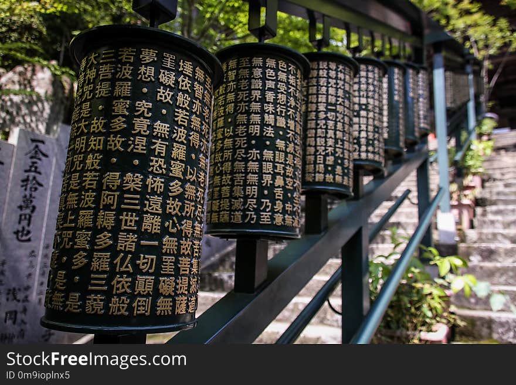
<question>depth from camera for the metal support frame @ column 293, row 267
Give it in meters. Reply in plain English.</question>
<answer>I'd estimate 1.50 m.</answer>
<question>depth from camera for the green handrail @ column 395, row 278
Give it in meters. Reply in plain English.</question>
<answer>I'd estimate 2.04 m.</answer>
<question>depth from camera for the railing vertical post @ column 442, row 147
Give it in meters. Reply in plain English.</question>
<answer>I'd estimate 3.57 m.</answer>
<question>Width of the green handrail @ column 395, row 278 please. Give it in meters. Reply in plain English.</question>
<answer>About 0.04 m, judging by the image.</answer>
<question>Test: the railing vertical post @ column 442, row 147 width greater than 0.025 m? (Y/N)</question>
<answer>Y</answer>
